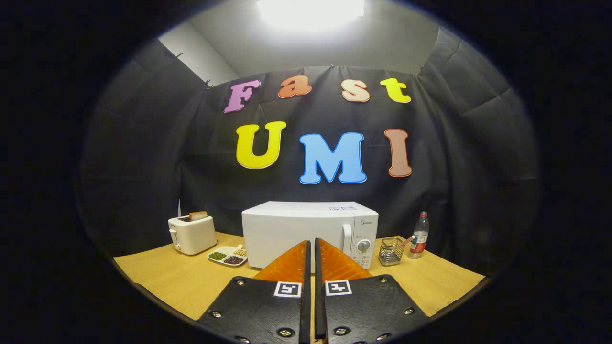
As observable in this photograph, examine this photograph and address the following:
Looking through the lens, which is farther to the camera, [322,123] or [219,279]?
[322,123]

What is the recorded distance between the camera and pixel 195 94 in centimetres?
82.6

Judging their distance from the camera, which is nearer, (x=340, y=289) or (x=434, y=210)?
(x=340, y=289)

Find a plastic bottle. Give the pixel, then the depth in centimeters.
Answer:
[419, 235], 42.1 centimeters

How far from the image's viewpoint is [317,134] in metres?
0.817

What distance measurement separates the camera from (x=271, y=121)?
0.854m

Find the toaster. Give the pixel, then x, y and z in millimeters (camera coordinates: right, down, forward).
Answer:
[192, 234], at (-456, 250, 441)

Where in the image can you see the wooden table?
[172,282]

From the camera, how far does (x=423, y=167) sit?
0.696m

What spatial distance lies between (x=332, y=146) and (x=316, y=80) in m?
0.580

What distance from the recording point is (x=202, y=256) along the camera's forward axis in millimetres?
432

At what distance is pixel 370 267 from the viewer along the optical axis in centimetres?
43.6

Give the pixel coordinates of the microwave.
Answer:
(306, 231)

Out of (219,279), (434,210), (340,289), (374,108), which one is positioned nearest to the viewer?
(340,289)

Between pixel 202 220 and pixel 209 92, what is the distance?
121.3 cm

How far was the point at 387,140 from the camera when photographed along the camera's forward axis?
2.502ft

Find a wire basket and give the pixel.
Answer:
(391, 251)

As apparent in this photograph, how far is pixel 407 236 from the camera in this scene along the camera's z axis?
682 millimetres

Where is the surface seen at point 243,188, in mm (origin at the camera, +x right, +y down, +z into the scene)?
(-369, 66, 814)

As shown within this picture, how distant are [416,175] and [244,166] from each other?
0.952 m

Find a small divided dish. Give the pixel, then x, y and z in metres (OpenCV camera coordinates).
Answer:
(228, 255), at (-0.320, 0.347, 0.481)

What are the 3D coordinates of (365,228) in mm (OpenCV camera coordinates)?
(158, 165, 406)

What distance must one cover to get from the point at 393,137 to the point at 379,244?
0.650m
